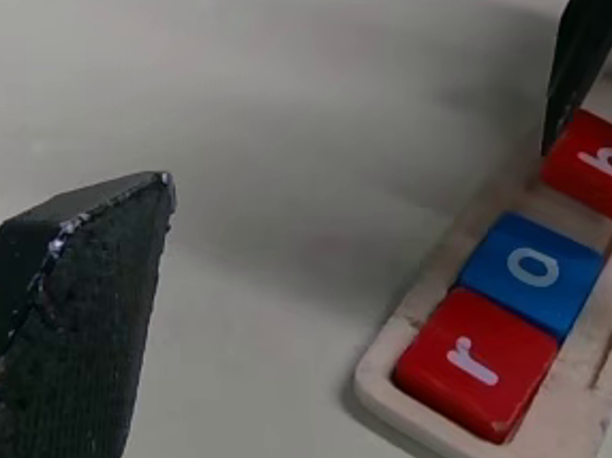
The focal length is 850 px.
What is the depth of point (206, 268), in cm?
22.7
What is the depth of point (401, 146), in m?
0.27
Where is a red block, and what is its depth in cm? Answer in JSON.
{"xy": [602, 165], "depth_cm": 23.3}
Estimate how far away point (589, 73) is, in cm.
24.7
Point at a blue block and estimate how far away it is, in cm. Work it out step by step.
Pixel: (525, 266)
Edge pixels: (480, 244), (585, 298)
Size in the image = sqrt((585 - 480)^2 + (298 - 244)^2) = 118 px
Actual size ≈ 3.1 cm
Distance = focal length * actual size / size in the image = 850 * 3.1 / 118 = 22.3 cm
